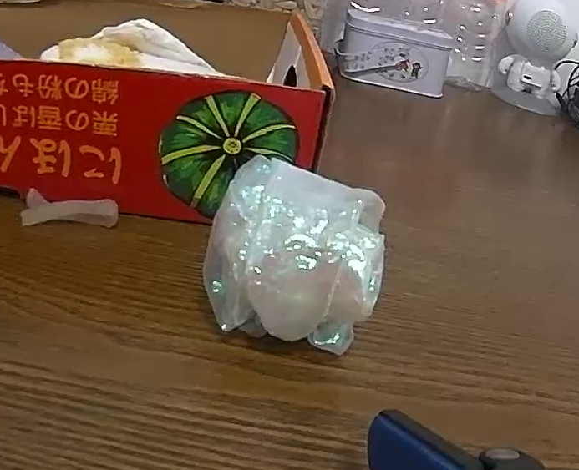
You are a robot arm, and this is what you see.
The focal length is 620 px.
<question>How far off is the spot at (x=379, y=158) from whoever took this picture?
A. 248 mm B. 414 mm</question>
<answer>B.</answer>
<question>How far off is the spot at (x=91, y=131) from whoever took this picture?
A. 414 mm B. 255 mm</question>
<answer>B.</answer>
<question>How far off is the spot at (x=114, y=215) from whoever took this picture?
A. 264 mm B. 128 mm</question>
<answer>A.</answer>
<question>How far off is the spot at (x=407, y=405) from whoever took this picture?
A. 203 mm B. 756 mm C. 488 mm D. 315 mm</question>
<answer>A.</answer>
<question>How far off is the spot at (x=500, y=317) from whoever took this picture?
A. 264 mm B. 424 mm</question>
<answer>A.</answer>
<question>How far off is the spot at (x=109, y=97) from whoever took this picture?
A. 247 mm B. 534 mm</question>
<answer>A.</answer>
